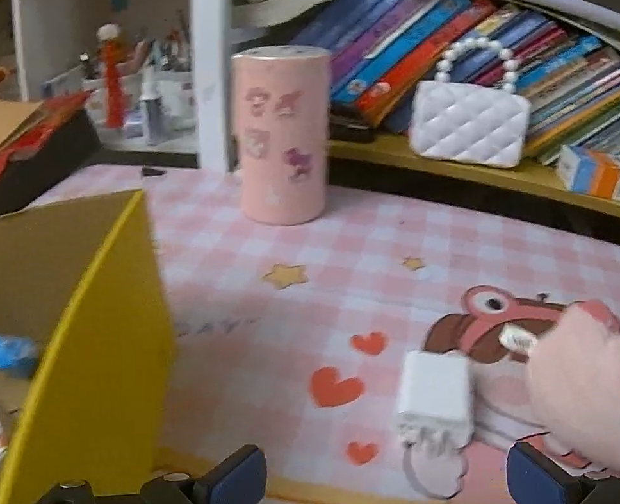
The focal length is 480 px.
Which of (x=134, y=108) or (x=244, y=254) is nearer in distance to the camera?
(x=244, y=254)

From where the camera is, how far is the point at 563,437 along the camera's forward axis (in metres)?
0.226

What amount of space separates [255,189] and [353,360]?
21.2cm

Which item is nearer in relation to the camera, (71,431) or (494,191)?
(71,431)

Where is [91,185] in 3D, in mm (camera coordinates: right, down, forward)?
(-289, -96, 582)

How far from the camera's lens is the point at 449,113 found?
0.492m

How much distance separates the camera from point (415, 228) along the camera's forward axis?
0.471 meters

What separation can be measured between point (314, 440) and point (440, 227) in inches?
11.11

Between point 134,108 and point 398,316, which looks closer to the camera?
point 398,316

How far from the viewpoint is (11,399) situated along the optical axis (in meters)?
0.286

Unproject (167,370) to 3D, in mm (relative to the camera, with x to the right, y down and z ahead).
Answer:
(-97, 75, 304)

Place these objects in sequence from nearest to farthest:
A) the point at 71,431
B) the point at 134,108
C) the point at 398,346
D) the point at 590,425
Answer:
the point at 71,431 < the point at 590,425 < the point at 398,346 < the point at 134,108

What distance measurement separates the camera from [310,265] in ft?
1.363

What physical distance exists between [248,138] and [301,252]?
11.8cm

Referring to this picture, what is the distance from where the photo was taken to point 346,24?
0.546m

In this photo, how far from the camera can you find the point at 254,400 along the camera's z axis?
0.950 ft

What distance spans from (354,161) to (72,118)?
1.383 ft

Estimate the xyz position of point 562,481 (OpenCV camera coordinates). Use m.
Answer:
(0.058, 0.052, 0.090)

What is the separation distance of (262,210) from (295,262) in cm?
7.8

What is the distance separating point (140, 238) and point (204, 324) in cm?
11.3

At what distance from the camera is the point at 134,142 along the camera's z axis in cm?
70.0

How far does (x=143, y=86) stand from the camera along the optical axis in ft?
2.140

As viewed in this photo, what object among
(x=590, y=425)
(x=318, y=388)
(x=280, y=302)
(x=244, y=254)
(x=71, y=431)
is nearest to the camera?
(x=71, y=431)
